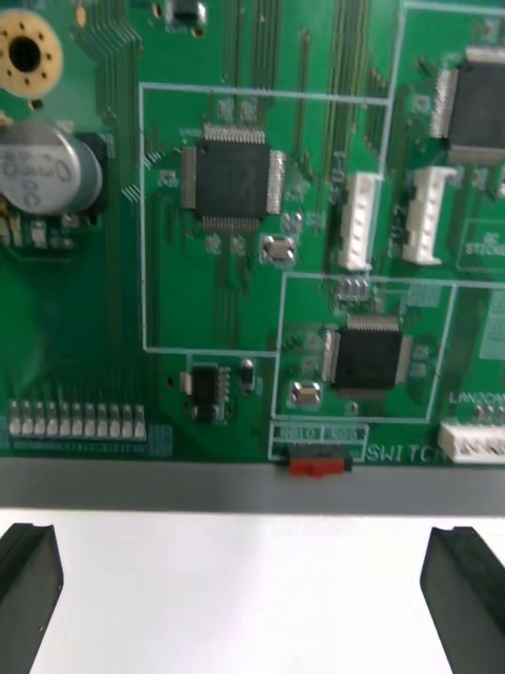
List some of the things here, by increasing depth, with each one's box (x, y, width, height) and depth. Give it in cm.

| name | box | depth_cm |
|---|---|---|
| silver cylindrical capacitor | [0, 121, 103, 94] | 4.7 |
| black microchip | [173, 0, 29, 22] | 4.9 |
| black microchip | [448, 61, 57, 89] | 5.4 |
| black microchip | [196, 140, 74, 79] | 5.5 |
| white pin connector | [338, 173, 42, 99] | 5.6 |
| white pin connector | [402, 166, 55, 99] | 5.6 |
| green circuit board | [0, 0, 505, 467] | 5.8 |
| red slide switch | [289, 459, 56, 19] | 6.3 |
| black microchip | [191, 365, 28, 44] | 6.4 |
| black microchip | [332, 328, 71, 62] | 6.4 |
| white pin connector | [438, 422, 67, 43] | 6.7 |

